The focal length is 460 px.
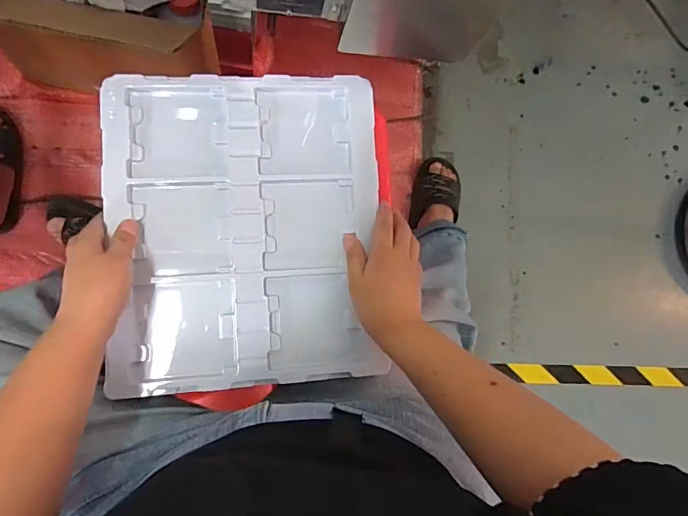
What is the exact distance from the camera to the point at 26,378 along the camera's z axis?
320 millimetres

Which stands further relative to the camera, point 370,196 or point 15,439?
point 370,196

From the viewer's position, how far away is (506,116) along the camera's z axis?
1.128 m

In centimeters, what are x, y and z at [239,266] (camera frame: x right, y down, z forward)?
(-10.6, 0.8, 46.4)

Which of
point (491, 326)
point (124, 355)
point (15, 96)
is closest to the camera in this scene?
point (124, 355)

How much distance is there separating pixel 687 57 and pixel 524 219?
24.95 inches

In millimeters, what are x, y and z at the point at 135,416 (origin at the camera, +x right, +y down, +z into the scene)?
(-198, 150, 435)

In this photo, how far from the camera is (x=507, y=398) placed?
1.163ft

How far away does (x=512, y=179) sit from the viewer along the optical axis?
3.674 feet

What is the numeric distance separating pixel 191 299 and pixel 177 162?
14.2 cm

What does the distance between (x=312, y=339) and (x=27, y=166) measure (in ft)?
2.543

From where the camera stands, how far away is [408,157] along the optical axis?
3.404ft

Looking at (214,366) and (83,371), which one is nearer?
(83,371)

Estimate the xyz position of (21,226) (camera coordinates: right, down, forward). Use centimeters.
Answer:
(-65.2, -6.3, 90.3)

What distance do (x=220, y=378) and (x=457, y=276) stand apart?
1.534ft

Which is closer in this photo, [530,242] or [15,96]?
[15,96]

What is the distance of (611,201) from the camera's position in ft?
3.816

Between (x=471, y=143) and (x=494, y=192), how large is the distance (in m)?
0.131

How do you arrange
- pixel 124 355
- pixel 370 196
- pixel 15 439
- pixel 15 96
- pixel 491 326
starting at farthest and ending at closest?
pixel 491 326
pixel 15 96
pixel 370 196
pixel 124 355
pixel 15 439

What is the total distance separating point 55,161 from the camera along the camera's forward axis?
906 millimetres

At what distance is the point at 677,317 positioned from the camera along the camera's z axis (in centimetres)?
115.5

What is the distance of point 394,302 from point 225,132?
245 mm

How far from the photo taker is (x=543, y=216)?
3.734 feet
